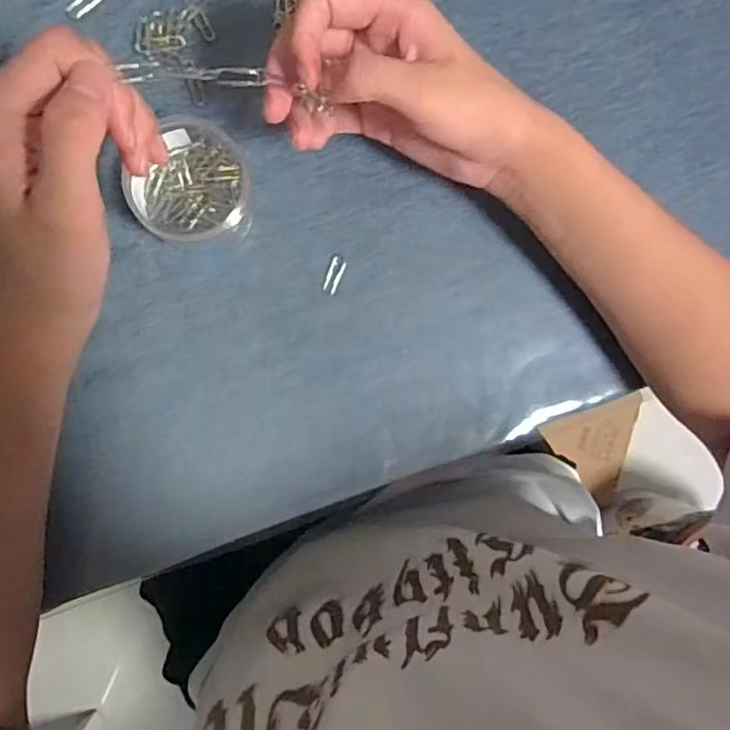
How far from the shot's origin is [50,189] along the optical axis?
0.763ft

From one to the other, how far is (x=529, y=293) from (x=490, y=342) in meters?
0.042

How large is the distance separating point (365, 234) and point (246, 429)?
14.8 centimetres

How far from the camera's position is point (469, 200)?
40.0 cm

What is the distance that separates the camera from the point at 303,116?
0.315 meters

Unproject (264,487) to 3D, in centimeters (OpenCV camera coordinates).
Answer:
(-6.6, 8.0, 39.8)

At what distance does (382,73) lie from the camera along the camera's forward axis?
28.5 centimetres

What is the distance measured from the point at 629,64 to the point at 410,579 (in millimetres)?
378

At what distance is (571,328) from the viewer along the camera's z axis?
413mm

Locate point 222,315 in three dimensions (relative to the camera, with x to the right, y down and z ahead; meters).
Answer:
(-0.091, -0.032, 0.390)

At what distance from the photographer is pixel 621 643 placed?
0.928ft

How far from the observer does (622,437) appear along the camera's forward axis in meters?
1.180

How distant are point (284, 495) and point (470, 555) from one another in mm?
125

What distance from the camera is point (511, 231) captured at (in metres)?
0.405

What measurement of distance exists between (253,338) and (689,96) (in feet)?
1.123

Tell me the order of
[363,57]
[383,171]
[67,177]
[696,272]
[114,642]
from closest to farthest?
[67,177] < [363,57] < [696,272] < [383,171] < [114,642]

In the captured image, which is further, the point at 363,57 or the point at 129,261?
the point at 129,261

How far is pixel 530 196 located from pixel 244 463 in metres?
0.241

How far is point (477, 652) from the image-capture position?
1.014 feet

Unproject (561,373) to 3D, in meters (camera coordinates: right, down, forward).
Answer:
(0.135, 0.006, 0.417)

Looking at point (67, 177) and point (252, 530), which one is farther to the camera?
point (252, 530)

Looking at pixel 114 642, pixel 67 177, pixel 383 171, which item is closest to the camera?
pixel 67 177

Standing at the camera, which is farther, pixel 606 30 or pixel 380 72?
pixel 606 30
